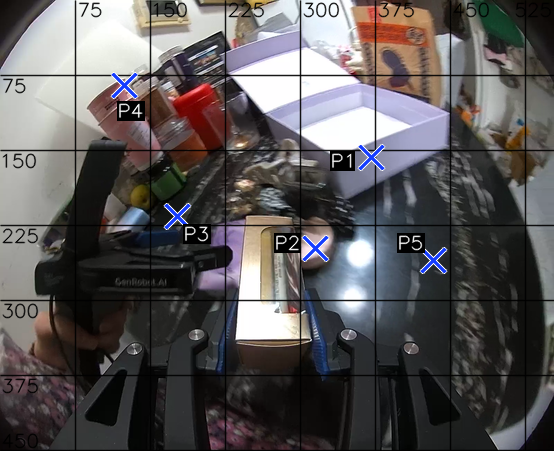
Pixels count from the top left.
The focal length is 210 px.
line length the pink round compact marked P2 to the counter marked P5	0.115 m
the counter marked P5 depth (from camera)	0.155 m
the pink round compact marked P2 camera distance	0.184 m
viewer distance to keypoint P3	0.335 m
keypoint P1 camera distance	0.205 m
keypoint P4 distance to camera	0.227 m
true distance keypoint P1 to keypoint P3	0.303 m
